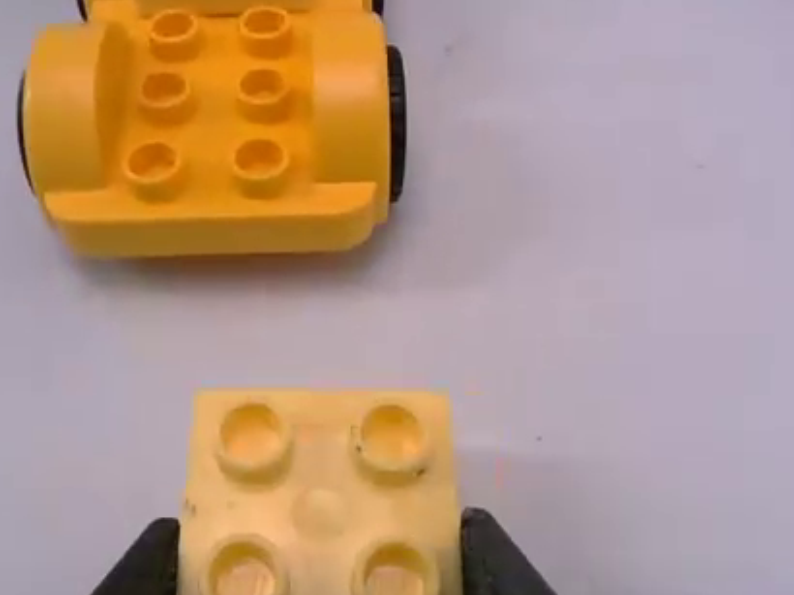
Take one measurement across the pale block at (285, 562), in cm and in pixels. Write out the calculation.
Real size ~ 3.1 cm
Opposite edges: (179, 562), (461, 562)
Size in pixels = 461 - 179 = 282 px
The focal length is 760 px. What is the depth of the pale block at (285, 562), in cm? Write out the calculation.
Distance from the camera = focal length * real size / size in pixels = 760 * 3.1 / 282 = 8.4 cm
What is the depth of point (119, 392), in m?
0.120
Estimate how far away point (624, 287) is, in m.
0.128
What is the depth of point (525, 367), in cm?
12.0
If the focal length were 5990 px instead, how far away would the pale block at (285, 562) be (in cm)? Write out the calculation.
Distance from the camera = focal length * real size / size in pixels = 5990 * 3.1 / 282 = 65.8 cm
